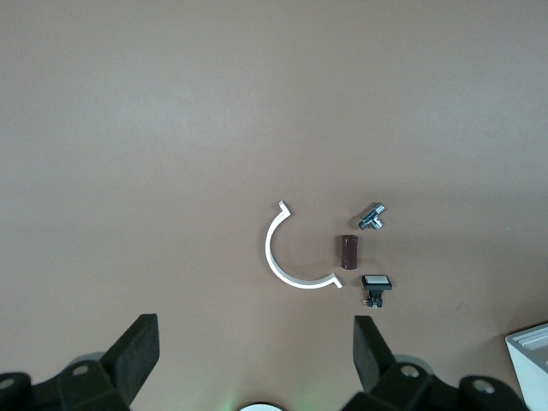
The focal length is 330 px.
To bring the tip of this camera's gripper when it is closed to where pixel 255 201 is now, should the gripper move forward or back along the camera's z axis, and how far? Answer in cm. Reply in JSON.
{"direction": "forward", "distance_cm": 46.8}

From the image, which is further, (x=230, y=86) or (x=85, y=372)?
(x=230, y=86)

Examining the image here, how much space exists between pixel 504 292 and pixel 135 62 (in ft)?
2.703

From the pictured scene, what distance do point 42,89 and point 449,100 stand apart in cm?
74.2

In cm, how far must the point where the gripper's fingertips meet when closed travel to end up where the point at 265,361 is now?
58.8

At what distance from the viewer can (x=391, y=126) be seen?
0.597 metres

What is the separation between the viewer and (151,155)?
0.623 meters

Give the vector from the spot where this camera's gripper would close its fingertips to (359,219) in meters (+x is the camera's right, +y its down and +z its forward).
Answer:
(0.165, -0.043, 0.459)

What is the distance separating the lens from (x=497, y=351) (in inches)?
26.32

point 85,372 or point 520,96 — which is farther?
point 520,96

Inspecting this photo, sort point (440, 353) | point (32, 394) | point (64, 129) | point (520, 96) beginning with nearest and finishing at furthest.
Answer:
point (32, 394) → point (520, 96) → point (64, 129) → point (440, 353)

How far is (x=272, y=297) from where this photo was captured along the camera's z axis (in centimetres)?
66.6

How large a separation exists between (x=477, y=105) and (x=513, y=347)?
45.9 centimetres

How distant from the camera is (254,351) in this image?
0.689m

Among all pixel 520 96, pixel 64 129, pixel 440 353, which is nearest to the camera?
pixel 520 96

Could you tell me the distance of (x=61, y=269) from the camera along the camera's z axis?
0.673 m

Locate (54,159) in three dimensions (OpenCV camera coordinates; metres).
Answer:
(-0.427, -0.095, 0.632)

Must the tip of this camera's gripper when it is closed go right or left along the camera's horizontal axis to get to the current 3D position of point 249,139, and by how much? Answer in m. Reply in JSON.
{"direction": "left", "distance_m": 0.040}

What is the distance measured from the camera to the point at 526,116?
58.5cm

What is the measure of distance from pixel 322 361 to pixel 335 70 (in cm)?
57.2

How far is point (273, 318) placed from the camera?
674mm

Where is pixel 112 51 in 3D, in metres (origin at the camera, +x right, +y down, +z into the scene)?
(-0.295, -0.283, 0.591)

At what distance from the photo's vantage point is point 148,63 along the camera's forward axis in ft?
1.945

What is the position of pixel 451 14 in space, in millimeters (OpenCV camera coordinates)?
(297, -330, 559)

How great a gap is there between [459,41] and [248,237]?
1.674 ft

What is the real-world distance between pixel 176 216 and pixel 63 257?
0.254 metres

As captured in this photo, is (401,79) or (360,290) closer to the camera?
(401,79)
